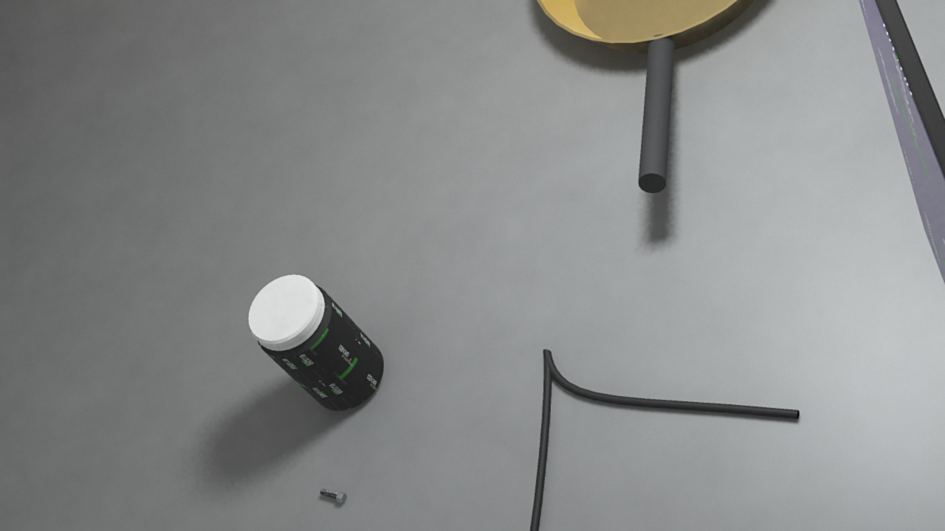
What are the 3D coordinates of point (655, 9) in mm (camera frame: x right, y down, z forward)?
(165, -232, 1321)

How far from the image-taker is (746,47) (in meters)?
1.261

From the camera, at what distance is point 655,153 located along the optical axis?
1.149 meters

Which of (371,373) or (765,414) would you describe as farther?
(371,373)

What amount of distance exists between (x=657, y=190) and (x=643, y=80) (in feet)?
0.577

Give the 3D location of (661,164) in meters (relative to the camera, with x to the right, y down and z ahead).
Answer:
(0.147, -0.079, 1.143)

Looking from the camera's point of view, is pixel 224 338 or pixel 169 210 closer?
pixel 224 338

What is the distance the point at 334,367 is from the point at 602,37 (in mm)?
400

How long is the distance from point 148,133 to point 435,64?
0.326m

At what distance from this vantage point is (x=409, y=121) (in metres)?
1.375

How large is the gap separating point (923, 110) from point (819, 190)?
0.551m

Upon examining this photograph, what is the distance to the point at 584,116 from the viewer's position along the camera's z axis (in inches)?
50.89

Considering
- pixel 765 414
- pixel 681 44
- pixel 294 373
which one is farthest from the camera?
pixel 681 44

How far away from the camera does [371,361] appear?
3.961 feet

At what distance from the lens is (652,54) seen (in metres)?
1.235

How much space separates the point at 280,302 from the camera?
1153 millimetres

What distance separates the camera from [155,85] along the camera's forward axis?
5.096 ft

